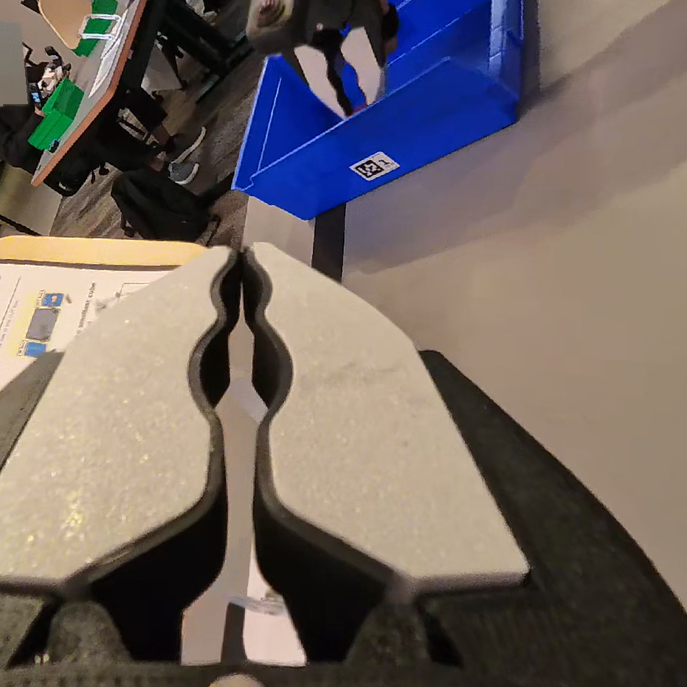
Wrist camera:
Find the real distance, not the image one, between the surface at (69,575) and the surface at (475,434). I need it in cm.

5.4 cm.

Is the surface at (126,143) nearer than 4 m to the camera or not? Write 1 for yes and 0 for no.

1

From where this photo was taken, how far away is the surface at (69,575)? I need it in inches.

2.4 in.

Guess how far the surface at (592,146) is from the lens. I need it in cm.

47.0 cm.

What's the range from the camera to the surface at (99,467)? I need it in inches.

2.8 in.

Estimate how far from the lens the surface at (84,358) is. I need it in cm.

8.7 cm.

